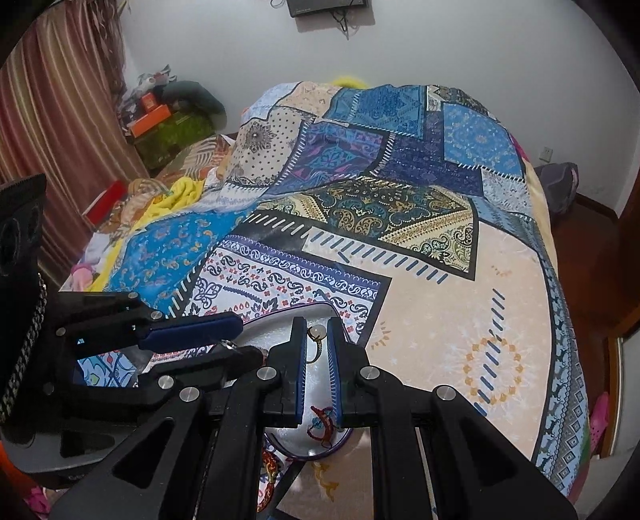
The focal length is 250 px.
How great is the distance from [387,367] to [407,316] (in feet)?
0.143

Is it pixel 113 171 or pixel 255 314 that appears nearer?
pixel 255 314

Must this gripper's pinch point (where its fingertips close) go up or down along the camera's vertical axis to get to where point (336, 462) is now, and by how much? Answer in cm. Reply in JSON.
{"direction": "down", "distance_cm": 8.8}

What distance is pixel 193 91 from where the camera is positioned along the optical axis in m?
1.173

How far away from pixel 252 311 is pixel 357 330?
0.281ft

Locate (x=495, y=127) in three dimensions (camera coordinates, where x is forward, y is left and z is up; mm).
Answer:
(409, -451, 336)

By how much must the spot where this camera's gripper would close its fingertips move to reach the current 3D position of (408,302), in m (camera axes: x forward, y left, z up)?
(0.056, -0.076, 0.007)

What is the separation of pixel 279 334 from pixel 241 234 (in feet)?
0.398

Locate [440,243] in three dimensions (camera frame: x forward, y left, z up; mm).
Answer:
(210, -121, 20)

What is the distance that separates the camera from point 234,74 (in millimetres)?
1199

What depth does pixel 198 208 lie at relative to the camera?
51.1 cm

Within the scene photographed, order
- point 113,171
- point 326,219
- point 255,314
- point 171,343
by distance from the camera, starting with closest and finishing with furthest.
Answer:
point 171,343 → point 255,314 → point 326,219 → point 113,171

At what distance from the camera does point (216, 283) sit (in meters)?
0.227

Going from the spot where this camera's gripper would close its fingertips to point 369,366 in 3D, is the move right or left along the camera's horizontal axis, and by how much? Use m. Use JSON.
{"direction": "right", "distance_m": 0.020}

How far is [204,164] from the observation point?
923mm

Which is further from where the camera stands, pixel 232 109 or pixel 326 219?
pixel 232 109

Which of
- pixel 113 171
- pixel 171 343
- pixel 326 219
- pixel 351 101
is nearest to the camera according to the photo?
pixel 171 343

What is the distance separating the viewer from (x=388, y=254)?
0.210 m

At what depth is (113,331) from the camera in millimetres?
96

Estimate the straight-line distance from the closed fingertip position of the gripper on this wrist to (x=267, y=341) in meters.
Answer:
0.050

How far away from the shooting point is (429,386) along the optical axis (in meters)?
0.142

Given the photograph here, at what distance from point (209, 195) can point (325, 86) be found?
0.478m

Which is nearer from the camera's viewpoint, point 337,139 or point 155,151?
point 337,139

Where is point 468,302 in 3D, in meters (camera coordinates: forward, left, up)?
(0.175, -0.131, -0.032)

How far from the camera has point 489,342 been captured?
0.150 meters

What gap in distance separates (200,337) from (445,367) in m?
0.162

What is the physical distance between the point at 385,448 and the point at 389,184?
28.4cm
